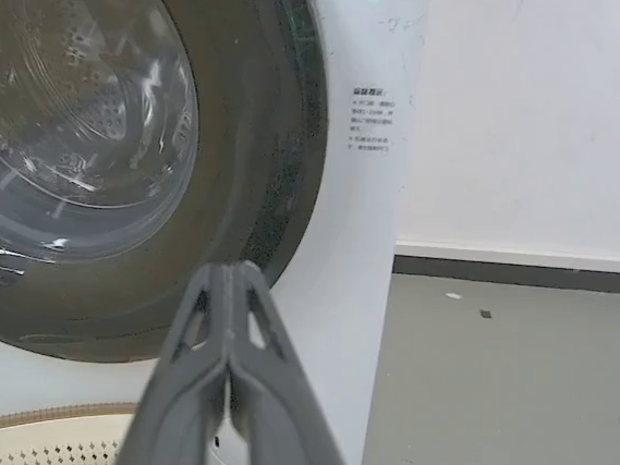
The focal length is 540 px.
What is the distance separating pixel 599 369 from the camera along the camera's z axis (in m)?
0.89

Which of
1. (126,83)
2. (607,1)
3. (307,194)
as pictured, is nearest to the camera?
(307,194)

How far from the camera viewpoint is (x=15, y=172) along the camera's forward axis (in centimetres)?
49.7

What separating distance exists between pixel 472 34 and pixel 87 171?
0.62 metres

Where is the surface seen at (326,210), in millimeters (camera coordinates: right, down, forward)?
(11, -17, 438)

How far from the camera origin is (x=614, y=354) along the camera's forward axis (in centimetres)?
91.9

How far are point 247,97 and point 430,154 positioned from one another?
63.2 cm

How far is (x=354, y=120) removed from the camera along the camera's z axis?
0.40 m

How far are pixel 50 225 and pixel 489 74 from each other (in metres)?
0.69

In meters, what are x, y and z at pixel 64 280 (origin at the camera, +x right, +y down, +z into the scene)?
(-0.230, 0.045, 0.474)

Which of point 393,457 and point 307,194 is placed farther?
point 393,457

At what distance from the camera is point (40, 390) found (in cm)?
58.5

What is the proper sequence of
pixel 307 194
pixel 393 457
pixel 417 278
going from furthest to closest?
pixel 417 278 > pixel 393 457 > pixel 307 194

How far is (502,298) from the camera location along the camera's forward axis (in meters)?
1.04

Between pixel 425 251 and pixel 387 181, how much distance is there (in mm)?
646

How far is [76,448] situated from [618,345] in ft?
2.76

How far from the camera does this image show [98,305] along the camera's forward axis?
0.47 m

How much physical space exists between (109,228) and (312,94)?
26.1cm

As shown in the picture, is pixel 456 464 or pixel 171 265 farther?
pixel 456 464

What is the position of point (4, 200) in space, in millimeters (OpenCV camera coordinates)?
(-309, -33, 504)

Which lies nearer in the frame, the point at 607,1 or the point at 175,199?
the point at 175,199

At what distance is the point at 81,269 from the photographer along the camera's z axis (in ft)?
1.56

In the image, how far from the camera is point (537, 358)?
899 mm
